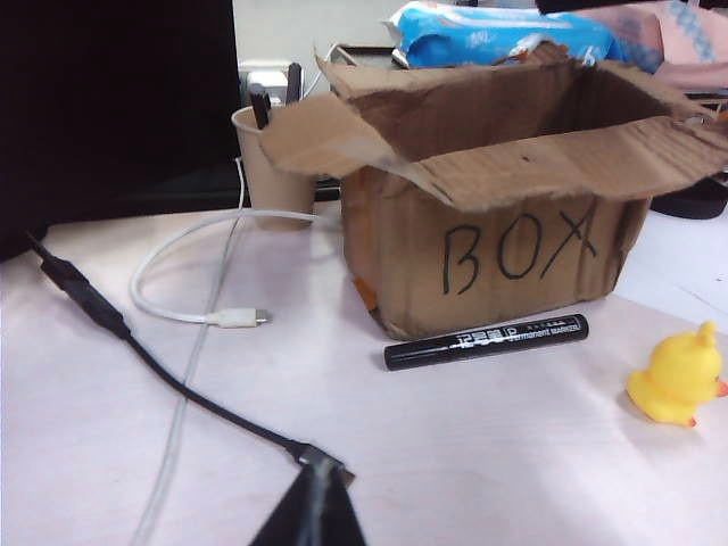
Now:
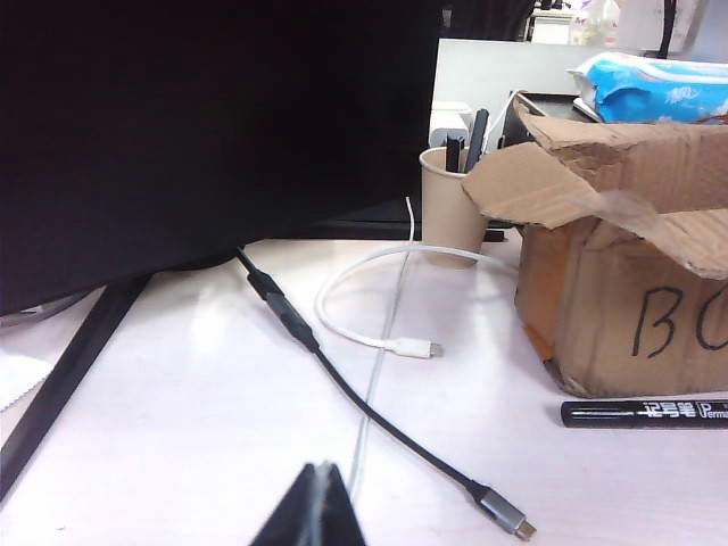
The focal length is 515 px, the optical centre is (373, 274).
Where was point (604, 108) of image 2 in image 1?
[412, 56]
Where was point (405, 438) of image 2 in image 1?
[225, 412]
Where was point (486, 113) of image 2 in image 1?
[298, 67]
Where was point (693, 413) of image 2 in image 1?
[501, 338]
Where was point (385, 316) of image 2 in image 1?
[210, 290]
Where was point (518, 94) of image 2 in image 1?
[337, 48]
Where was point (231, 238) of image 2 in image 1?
[11, 229]
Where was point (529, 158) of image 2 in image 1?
[323, 108]
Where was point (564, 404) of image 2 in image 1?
[386, 349]
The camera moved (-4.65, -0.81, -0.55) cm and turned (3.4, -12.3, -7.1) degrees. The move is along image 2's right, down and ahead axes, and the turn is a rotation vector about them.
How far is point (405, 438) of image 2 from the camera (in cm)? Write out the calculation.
In image 1: (225, 412)
Lens distortion: small
Without the rotation = (225, 412) rotated by (-3.4, 12.3, 7.1) degrees = (321, 427)
Parallax in x = 321 − 405 = -84 px
Pixels from centre = 321 − 373 = -52 px
Depth = (focal length × move right − pixels from centre × move ahead) ÷ parallax = (515 × (-4.65) − (-52) × (-0.55)) ÷ (-84) = (-2394.75 − 28.6) ÷ (-84) = -2423.35 ÷ (-84) = 28.8 cm
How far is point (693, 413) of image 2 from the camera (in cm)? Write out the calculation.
In image 1: (501, 338)
Lens distortion: small
Without the rotation = (501, 338) rotated by (-3.4, 12.3, 7.1) degrees = (617, 400)
Parallax in x = 617 − 693 = -76 px
Pixels from centre = 617 − 373 = 244 px
Depth = (focal length × move right − pixels from centre × move ahead) ÷ parallax = (515 × (-4.65) − 244 × (-0.55)) ÷ (-76) = (-2394.75 − (-134.2)) ÷ (-76) = -2260.55 ÷ (-76) = 29.7 cm
